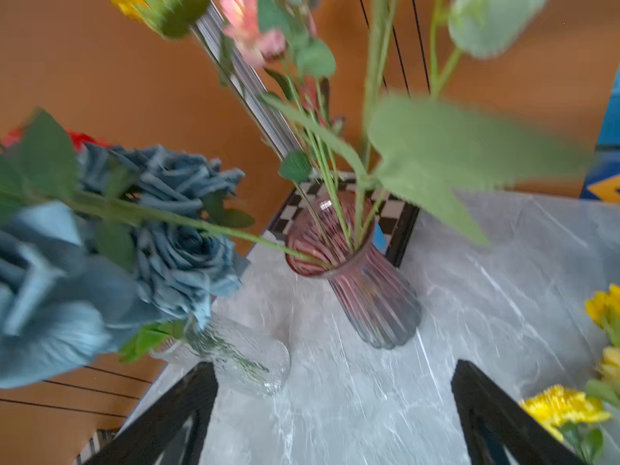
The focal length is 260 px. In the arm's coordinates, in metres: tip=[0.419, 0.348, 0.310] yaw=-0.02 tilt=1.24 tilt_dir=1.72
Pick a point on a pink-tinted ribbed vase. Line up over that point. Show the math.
Pink-tinted ribbed vase: at (382, 307)
Going straight down, the gripper lands at: (450, 449)
Gap right in the picture ≈ -0.032 m
Gap up in the picture ≈ 0.120 m
Picture right, in the arm's axes = (cos(yaw), sin(yaw)) = (cos(-0.02), sin(-0.02)) = (1.000, -0.020)
Picture up, in the arm's axes = (-sin(yaw), cos(yaw)) = (0.020, 1.000)
Move = gap right × picture right + gap up × picture up = -0.032 × (1.000, -0.020) + 0.120 × (0.020, 1.000) = (-0.030, 0.121) m
Target = tip + move = (0.419, 0.348) + (-0.030, 0.121) = (0.389, 0.469) m
Distance to move = √((-0.030)² + 0.121²) = 0.125 m
Lined up already (within 0.02 m)? 0.125 ≥ 0.02, so no
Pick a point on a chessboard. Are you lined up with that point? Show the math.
Chessboard: at (397, 233)
Going straight down, the gripper lands at: (450, 449)
Gap right in the picture ≈ -0.006 m
Gap up in the picture ≈ 0.265 m
Picture right, in the arm's axes = (cos(yaw), sin(yaw)) = (cos(-0.02), sin(-0.02)) = (1.000, -0.020)
Picture up, in the arm's axes = (-sin(yaw), cos(yaw)) = (0.020, 1.000)
Move = gap right × picture right + gap up × picture up = -0.006 × (1.000, -0.020) + 0.265 × (0.020, 1.000) = (-0.001, 0.265) m
Target = tip + move = (0.419, 0.348) + (-0.001, 0.265) = (0.418, 0.613) m
Distance to move = √((-0.001)² + 0.265²) = 0.265 m
Lined up (within 0.02 m)? 0.265 ≥ 0.02, so no
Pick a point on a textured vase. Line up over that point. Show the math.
Textured vase: at (250, 359)
Going straight down, the gripper lands at: (450, 449)
Gap right in the picture ≈ -0.235 m
Gap up in the picture ≈ 0.092 m
Picture right, in the arm's axes = (cos(yaw), sin(yaw)) = (cos(-0.02), sin(-0.02)) = (1.000, -0.020)
Picture up, in the arm's axes = (-sin(yaw), cos(yaw)) = (0.020, 1.000)
Move = gap right × picture right + gap up × picture up = -0.235 × (1.000, -0.020) + 0.092 × (0.020, 1.000) = (-0.233, 0.097) m
Target = tip + move = (0.419, 0.348) + (-0.233, 0.097) = (0.186, 0.445) m
Distance to move = √((-0.233)² + 0.097²) = 0.252 m
Lined up already (within 0.02 m)? 0.252 ≥ 0.02, so no
